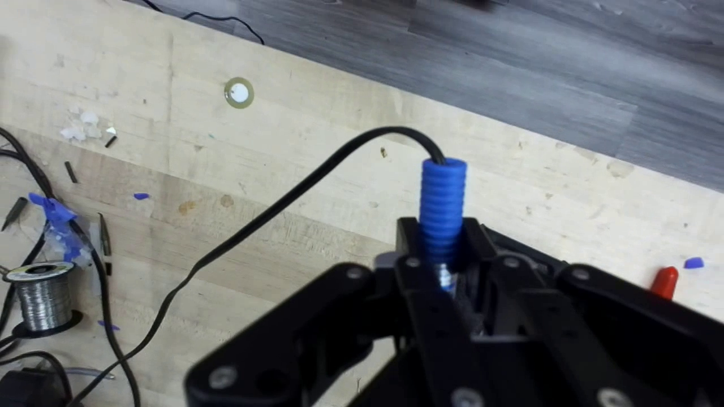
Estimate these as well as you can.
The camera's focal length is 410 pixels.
How far would I have to move to get from the surface at [285, 324] to the small disc @ [239, 93] in a straight line?
A) 56 millimeters
B) 99 millimeters
C) 311 millimeters
D) 176 millimeters
C)
How far would I have to move to get from the surface at [422, 326] to the surface at [63, 242] in a straight line?
A) 236 millimeters
B) 408 millimeters
C) 704 millimeters
B)
How far would I have to move to get from the surface at [306, 95] to the surface at [394, 190] in a straight line?
A) 65 millimeters
B) 37 millimeters
C) 115 millimeters
C)
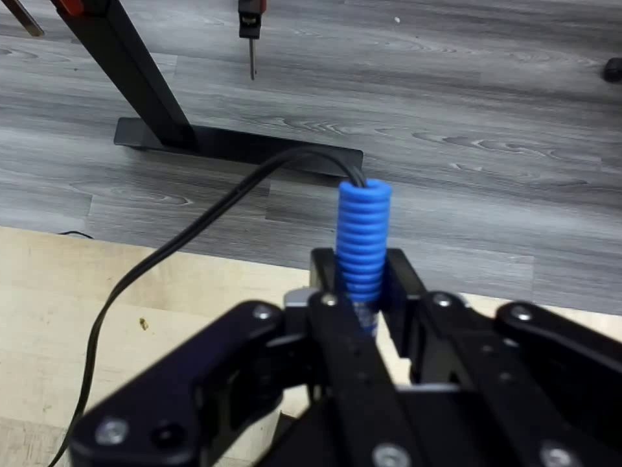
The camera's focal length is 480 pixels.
How far would I have to move to get from the surface at [582, 168] to the surface at [236, 226] in a straight line?
A) 951 millimeters
B) 560 millimeters
A)
How far would I have to move to get from the surface at [282, 325] to the surface at [127, 423] in a straight line?
A) 13 millimeters
B) 25 millimeters
C) 49 millimeters
D) 97 millimeters
C)
How far would I have to move to get from the surface at [52, 90] to the surface at [521, 126] in a straight line?
A) 721 millimeters
B) 385 millimeters
C) 1347 millimeters
D) 206 millimeters
C)
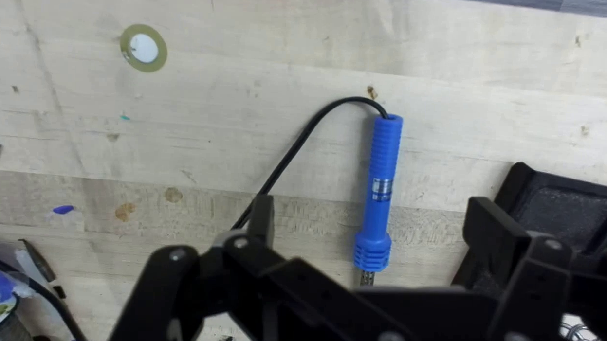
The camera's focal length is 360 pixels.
How far would I have to move to get from the surface at [230, 171] to the soldering iron @ [378, 185] in a straight line?
A) 63 millimeters
B) 100 millimeters
B)
How far would I have to move to get from the surface at [342, 214] to the surface at [1, 320] in a straight line?
A) 264 millimeters
B) 182 millimeters
C) 125 millimeters
D) 86 millimeters
A)
How far would I have to move to get from the surface at [35, 248] to the surface at [406, 55] in a straight line?
A) 171 millimeters
B) 534 millimeters
C) 302 millimeters
D) 946 millimeters
C)
